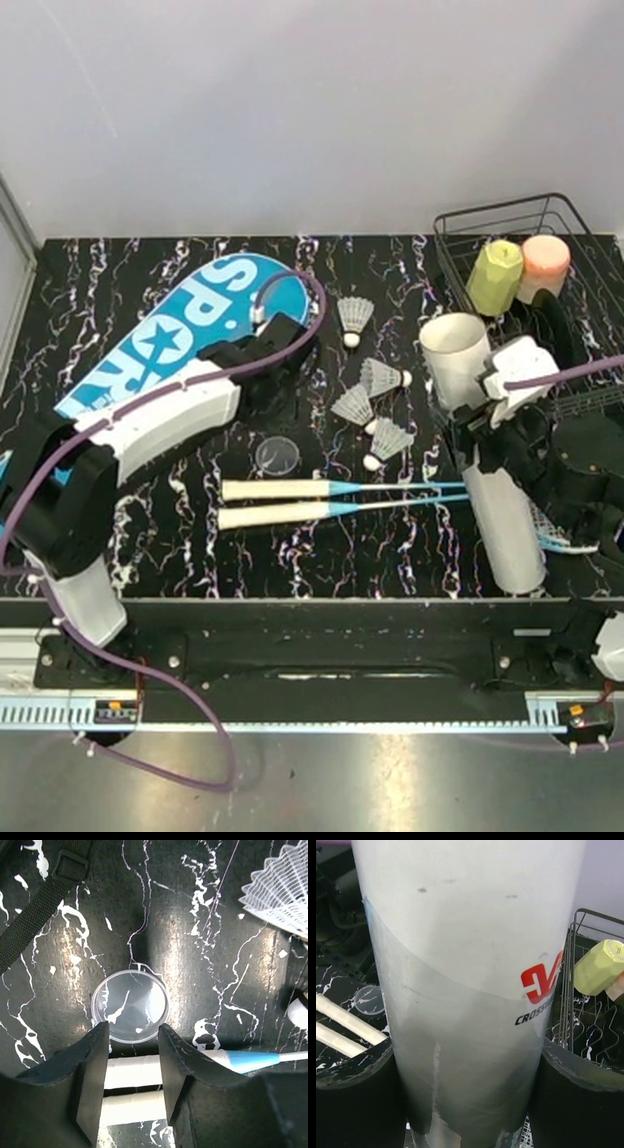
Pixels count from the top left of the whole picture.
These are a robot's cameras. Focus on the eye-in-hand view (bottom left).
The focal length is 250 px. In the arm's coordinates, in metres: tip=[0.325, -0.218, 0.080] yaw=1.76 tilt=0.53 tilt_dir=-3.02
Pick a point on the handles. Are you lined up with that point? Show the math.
Handles: at (131, 1072)
Where the gripper would land: (130, 992)
Offset right in the image ≈ 0.000 m
Offset up in the image ≈ -0.067 m
Image right, in the arm's axes = (cos(yaw), sin(yaw)) = (cos(1.76), sin(1.76)) = (-0.188, 0.982)
Image up, in the arm's axes = (-sin(yaw), cos(yaw)) = (-0.982, -0.188)
Move = offset right × image right + offset up × image up = 0.000 × (-0.188, 0.982) + (-0.067) × (-0.982, -0.188) = (0.066, 0.013) m
Goal = tip + move = (0.325, -0.218) + (0.066, 0.013) = (0.391, -0.205) m
Length of the move = √(0.066² + 0.013²) = 0.067 m
Lined up (within 0.02 m)? 0.067 ≥ 0.02, so no
